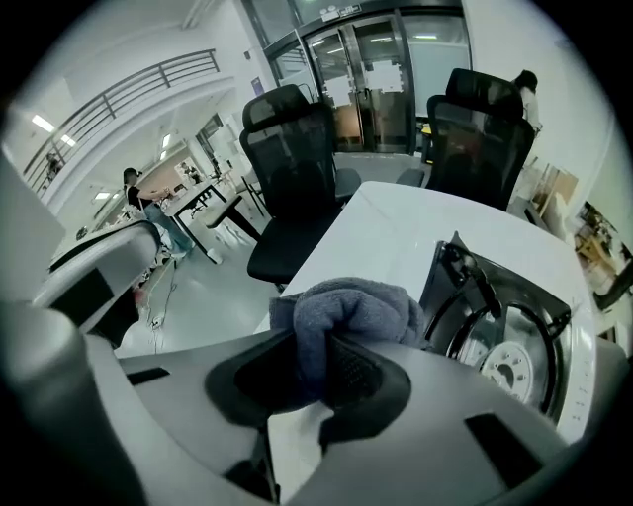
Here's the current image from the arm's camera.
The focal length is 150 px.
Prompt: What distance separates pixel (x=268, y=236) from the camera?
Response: 83.9 cm

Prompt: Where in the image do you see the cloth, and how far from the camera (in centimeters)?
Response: (x=346, y=308), 9.5 cm

